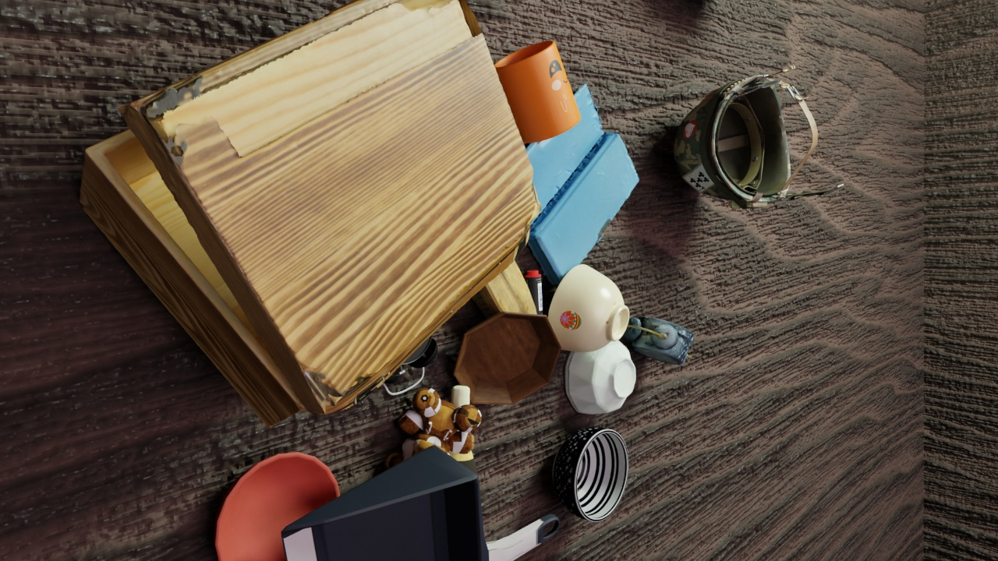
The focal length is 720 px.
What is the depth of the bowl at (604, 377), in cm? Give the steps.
Edges: (610, 341), (610, 412)
Physical size ≈ 9.8 cm
Size in the image = 412 − 341 = 71 px
Distance = focal length × physical size / size in the image = 720 × 9.8 / 71 = 99.4 cm
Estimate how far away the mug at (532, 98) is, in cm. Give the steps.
Edges: (523, 48), (556, 136)
Physical size ≈ 11.5 cm
Size in the image = √((556 − 523)² + (136 − 48)²) = 94 px
Distance = focal length × physical size / size in the image = 720 × 11.5 / 94 = 88.1 cm
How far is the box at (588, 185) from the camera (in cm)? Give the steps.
Edges: (584, 85), (553, 284)
Physical size ≈ 26.9 cm
Size in the image = √((584 − 553)² + (284 − 85)²) = 201 px
Distance = focal length × physical size / size in the image = 720 × 26.9 / 201 = 96.4 cm
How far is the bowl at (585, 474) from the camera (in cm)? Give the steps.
Edges: (592, 427), (592, 521)
Physical size ≈ 12.6 cm
Size in the image = 521 − 427 = 94 px
Distance = focal length × physical size / size in the image = 720 × 12.6 / 94 = 96.5 cm
